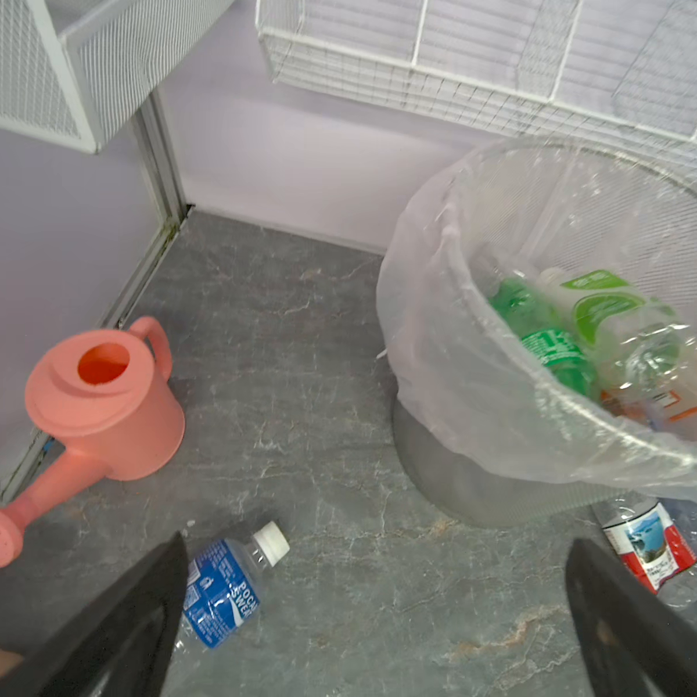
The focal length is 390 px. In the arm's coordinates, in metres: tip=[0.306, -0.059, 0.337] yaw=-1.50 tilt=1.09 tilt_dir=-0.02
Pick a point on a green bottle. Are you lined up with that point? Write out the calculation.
Green bottle: pixel (528, 313)
Going straight down, the gripper lands at: (300, 617)
Offset right in the picture ≈ 0.149 m
Offset up in the picture ≈ 0.181 m
Picture right, in the arm's axes = (cos(yaw), sin(yaw)) = (cos(-1.50), sin(-1.50)) = (0.071, -0.997)
Picture up, in the arm's axes = (-sin(yaw), cos(yaw)) = (0.997, 0.071)
Move = offset right × picture right + offset up × picture up = 0.149 × (0.071, -0.997) + 0.181 × (0.997, 0.071) = (0.191, -0.136) m
Goal = tip + move = (0.306, -0.059) + (0.191, -0.136) = (0.497, -0.195) m
Distance to move = √(0.191² + (-0.136)²) = 0.234 m
Lined up (within 0.02 m)? 0.234 ≥ 0.02, so no
